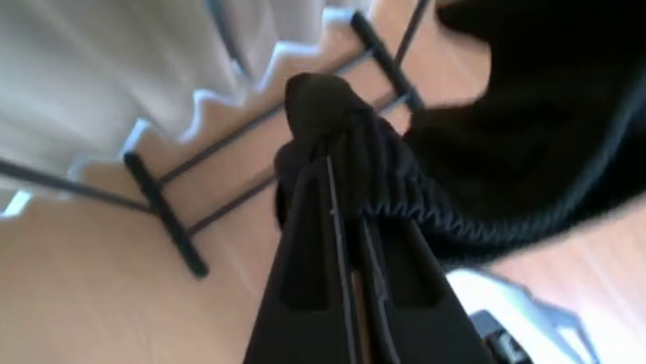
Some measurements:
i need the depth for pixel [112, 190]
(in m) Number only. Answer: 1.28
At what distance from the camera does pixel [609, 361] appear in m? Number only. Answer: 1.23
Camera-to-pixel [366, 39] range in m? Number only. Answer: 1.34
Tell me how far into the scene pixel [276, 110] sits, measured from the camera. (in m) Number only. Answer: 1.31
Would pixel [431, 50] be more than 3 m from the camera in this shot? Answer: No
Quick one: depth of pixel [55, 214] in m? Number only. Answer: 1.27
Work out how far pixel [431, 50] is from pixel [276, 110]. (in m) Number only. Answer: 0.48
